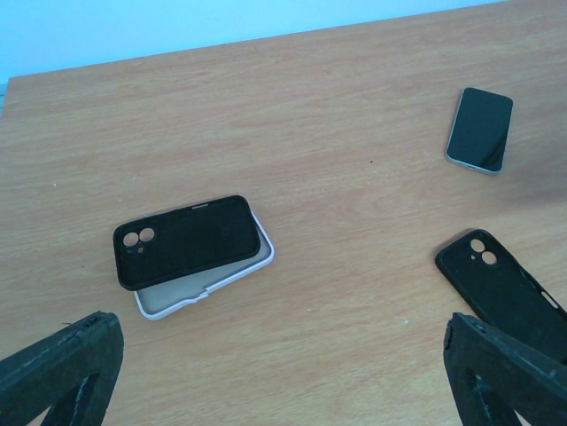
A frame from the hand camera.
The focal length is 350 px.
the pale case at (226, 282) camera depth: 37 centimetres.
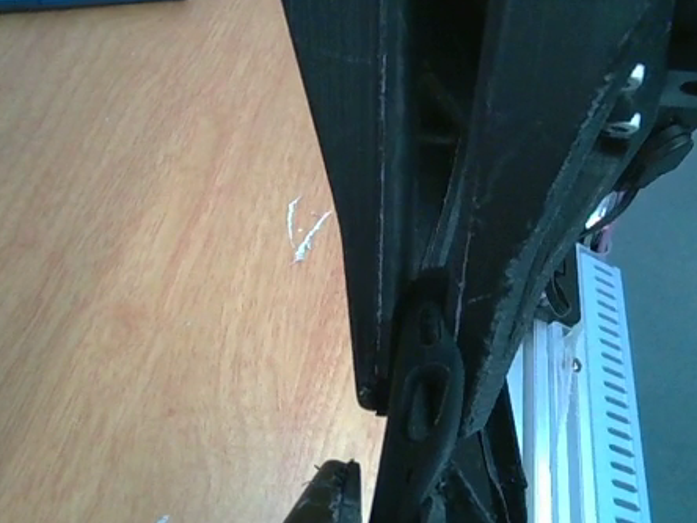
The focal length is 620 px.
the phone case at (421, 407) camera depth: 9 centimetres.
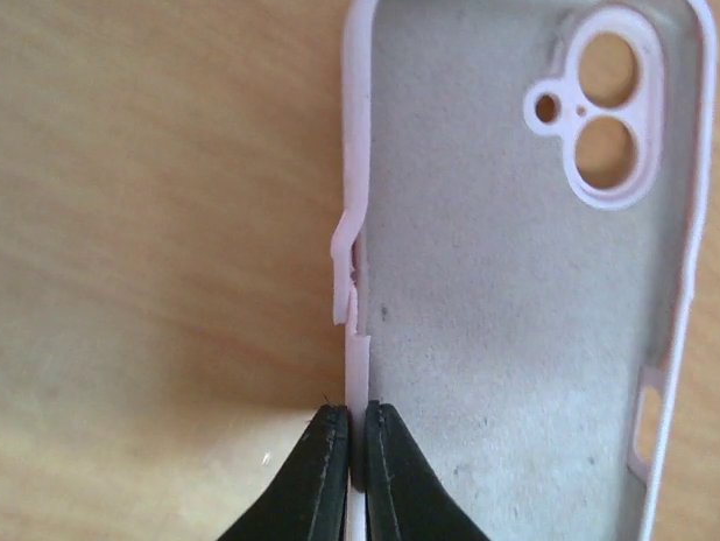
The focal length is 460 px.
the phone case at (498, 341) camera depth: 11 centimetres.
